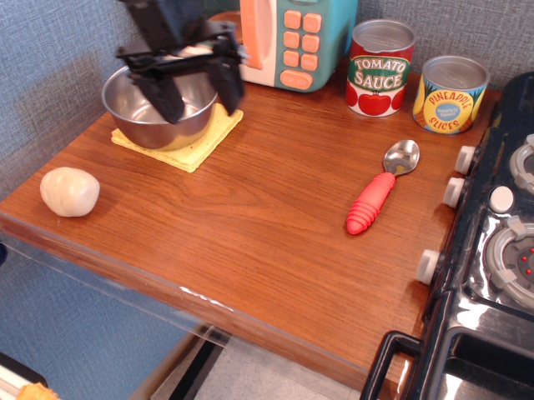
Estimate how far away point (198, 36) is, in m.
0.355
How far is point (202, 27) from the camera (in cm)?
36.3
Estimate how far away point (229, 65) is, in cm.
36.3
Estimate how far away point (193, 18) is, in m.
0.368
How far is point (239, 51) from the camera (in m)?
0.357
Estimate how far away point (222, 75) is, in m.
0.361
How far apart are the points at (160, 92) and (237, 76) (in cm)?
6.2
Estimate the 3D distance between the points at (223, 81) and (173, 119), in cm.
6.6
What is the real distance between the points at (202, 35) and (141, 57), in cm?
6.3
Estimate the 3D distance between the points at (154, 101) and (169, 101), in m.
0.014
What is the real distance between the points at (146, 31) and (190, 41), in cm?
3.1
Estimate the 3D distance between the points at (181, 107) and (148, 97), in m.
0.033
